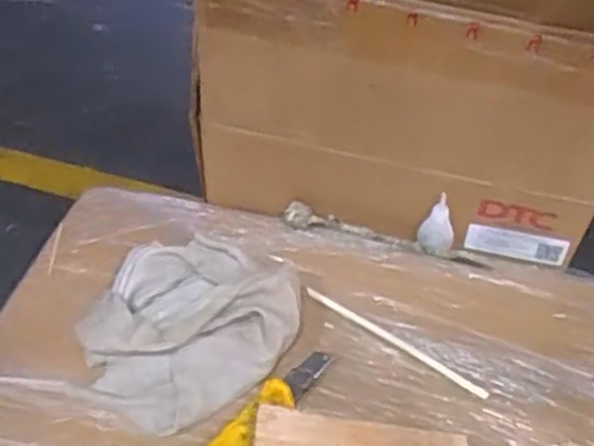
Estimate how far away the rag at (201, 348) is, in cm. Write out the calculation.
Opposite edges: (75, 332), (298, 332)
Physical size ≈ 19.3 cm
Size in pixels = 298 - 75 = 223 px
Focal length ≈ 740 px
Depth = focal length · physical size / size in pixels = 740 · 19.3 / 223 = 64.0 cm
